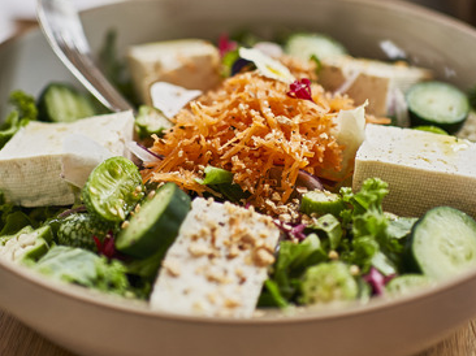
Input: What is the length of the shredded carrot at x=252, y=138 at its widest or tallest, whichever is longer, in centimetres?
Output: 7.8 centimetres
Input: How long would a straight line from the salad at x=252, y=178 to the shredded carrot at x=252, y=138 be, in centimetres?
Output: 1.6 centimetres
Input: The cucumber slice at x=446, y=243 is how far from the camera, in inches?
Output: 14.2 inches
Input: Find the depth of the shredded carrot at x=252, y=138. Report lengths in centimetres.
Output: 40.6 centimetres
